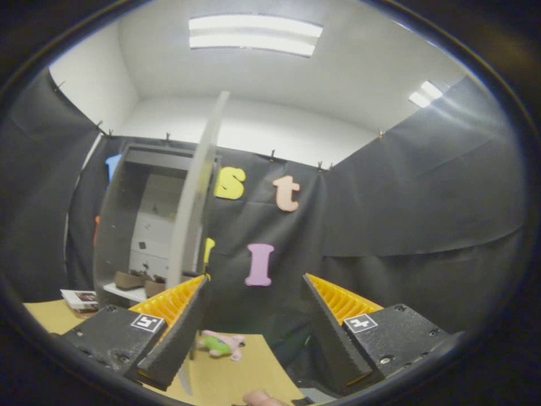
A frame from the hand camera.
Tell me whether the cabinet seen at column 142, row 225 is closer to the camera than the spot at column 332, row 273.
Yes
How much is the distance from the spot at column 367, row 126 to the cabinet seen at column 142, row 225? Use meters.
2.852 meters
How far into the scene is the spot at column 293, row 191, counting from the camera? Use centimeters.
126.8 centimeters
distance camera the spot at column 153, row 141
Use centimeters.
98.7 centimeters
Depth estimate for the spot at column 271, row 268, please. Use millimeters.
1074 millimeters
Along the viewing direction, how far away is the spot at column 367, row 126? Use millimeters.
2135 millimeters
